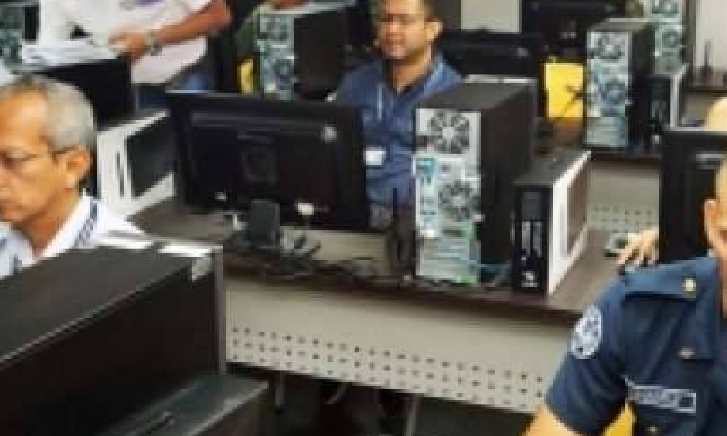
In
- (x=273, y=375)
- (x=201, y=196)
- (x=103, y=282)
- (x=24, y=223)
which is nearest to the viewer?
(x=103, y=282)

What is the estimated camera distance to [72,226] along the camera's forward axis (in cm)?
176

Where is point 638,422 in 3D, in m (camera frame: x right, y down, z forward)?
(0.38, 0.29, 1.46)

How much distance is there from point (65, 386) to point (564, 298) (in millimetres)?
1457

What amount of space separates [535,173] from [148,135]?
1108mm

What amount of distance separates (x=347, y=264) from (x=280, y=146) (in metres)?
0.34

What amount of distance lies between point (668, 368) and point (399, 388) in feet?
3.98

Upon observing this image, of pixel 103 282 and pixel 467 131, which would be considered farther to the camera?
pixel 467 131

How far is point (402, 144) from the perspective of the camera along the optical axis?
10.7ft

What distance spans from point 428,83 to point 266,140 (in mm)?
930

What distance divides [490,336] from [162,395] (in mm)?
1293

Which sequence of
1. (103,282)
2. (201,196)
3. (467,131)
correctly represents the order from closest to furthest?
1. (103,282)
2. (467,131)
3. (201,196)

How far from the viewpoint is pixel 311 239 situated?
9.13ft

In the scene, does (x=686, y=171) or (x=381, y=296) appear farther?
(x=381, y=296)

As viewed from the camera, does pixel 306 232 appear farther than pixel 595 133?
No

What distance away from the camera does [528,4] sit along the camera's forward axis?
4854 mm

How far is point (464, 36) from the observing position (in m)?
3.86

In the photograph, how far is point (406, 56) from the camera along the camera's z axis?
3.29 metres

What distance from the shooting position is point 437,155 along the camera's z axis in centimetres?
229

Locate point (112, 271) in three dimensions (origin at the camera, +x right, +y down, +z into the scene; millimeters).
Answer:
(-292, 62, 1244)

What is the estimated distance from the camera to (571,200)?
2.41m

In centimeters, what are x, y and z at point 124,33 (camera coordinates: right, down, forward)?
(-79, -61, 352)

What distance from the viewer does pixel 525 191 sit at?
225 centimetres
